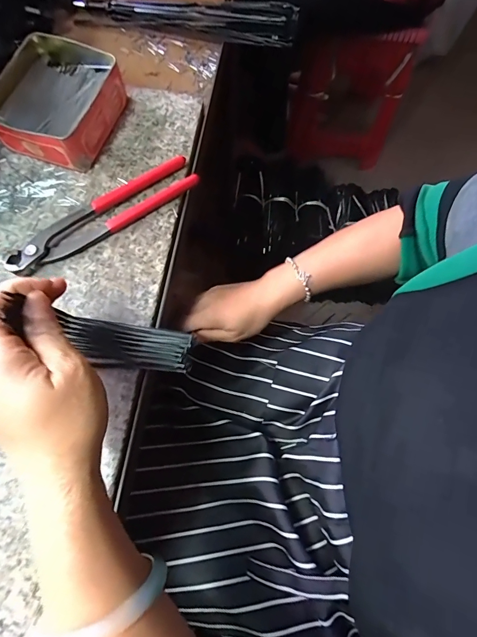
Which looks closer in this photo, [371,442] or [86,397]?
[86,397]

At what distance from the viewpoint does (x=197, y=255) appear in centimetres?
105.8

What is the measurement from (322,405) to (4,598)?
1.070 feet

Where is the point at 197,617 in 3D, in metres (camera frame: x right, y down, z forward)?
(-0.042, 0.314, 0.400)

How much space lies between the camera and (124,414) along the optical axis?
12.26 inches

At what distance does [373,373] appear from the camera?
1.103 ft

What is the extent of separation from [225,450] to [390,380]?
0.227 meters

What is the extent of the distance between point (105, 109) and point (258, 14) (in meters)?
0.227

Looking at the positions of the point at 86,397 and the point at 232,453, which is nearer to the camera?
the point at 86,397

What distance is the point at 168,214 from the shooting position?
0.360 meters

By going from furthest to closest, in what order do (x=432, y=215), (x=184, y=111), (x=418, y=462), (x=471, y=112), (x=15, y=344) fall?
1. (x=471, y=112)
2. (x=184, y=111)
3. (x=432, y=215)
4. (x=418, y=462)
5. (x=15, y=344)

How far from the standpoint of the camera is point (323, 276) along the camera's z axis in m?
0.392

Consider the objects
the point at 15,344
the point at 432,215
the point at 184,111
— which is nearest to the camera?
the point at 15,344

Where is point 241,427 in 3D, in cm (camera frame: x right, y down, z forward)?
(0.5, 12.7, 43.1)

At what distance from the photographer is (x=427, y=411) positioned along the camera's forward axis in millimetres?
250

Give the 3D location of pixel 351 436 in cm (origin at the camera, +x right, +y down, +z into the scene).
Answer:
(10.4, 10.7, 32.7)

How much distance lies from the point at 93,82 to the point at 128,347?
0.292 m

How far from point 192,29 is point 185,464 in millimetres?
555

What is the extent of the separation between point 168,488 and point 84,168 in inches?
14.80

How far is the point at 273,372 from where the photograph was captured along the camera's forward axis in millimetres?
451

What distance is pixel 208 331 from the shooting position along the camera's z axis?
40.3 cm

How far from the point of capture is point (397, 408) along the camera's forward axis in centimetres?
28.0

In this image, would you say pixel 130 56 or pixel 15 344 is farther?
pixel 130 56
